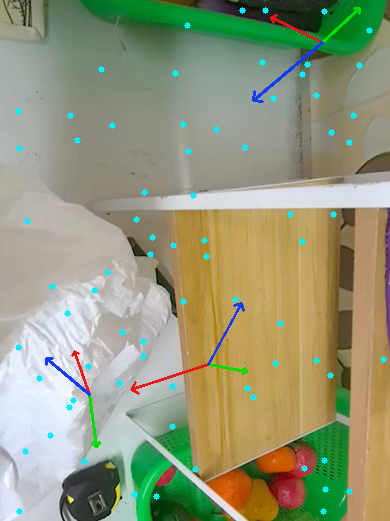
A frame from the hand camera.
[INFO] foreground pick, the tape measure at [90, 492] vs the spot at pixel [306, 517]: The tape measure at [90, 492]
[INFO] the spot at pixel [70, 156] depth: 0.464 m
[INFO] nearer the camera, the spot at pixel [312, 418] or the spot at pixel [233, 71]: The spot at pixel [312, 418]
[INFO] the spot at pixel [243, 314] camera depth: 0.404 m
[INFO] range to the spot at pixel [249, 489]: 0.600 m
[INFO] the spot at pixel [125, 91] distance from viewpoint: 0.499 m
